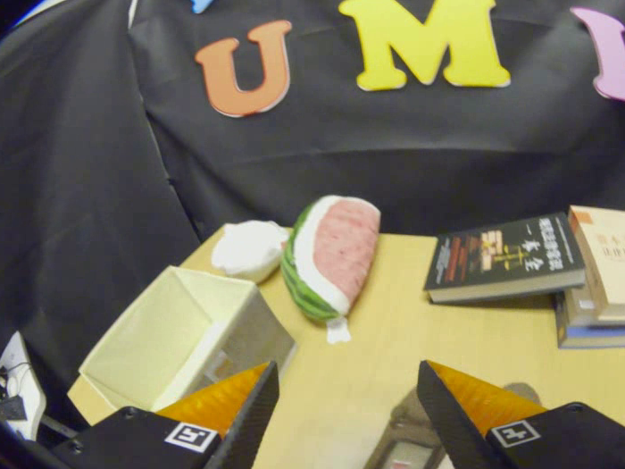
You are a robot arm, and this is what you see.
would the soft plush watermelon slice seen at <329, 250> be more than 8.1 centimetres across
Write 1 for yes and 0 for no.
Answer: 1
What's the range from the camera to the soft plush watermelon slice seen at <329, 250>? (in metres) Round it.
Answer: Maybe 0.45 metres.
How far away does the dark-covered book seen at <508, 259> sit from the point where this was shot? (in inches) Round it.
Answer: I'd estimate 16 inches.
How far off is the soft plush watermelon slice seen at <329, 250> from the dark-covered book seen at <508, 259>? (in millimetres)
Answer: They're about 288 millimetres apart.
